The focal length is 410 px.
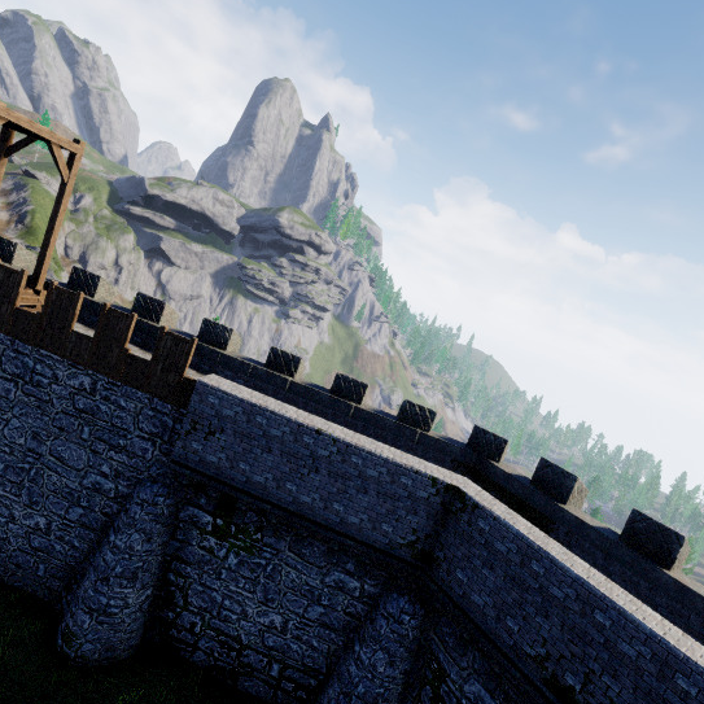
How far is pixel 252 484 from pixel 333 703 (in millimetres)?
6385

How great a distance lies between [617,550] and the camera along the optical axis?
11.6 m

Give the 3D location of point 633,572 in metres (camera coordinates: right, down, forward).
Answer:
(7.82, 6.12, 11.26)

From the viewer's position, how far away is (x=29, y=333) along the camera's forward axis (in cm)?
1373

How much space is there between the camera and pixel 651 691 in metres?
7.52

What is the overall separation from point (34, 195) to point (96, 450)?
78231mm

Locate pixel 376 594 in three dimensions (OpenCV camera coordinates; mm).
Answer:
(773, 7337, 12637)

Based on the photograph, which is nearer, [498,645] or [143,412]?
[498,645]

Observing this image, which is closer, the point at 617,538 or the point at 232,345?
the point at 617,538

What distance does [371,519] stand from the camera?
11992mm

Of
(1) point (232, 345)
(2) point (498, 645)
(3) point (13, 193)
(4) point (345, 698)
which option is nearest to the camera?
(2) point (498, 645)

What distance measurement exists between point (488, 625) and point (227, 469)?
8.09m

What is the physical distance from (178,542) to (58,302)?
8477 millimetres

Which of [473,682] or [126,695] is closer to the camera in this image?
[473,682]

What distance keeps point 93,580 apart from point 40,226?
233 ft

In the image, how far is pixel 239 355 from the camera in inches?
670

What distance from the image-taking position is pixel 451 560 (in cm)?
1120

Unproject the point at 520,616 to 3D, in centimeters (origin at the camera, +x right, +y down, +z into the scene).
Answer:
(393, 614, 956)

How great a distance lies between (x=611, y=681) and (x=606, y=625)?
96cm

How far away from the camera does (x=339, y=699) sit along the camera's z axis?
11662 mm

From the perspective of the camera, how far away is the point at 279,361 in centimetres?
1662

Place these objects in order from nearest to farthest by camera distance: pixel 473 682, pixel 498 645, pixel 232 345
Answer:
pixel 498 645 < pixel 473 682 < pixel 232 345

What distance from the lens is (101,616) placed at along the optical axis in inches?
488
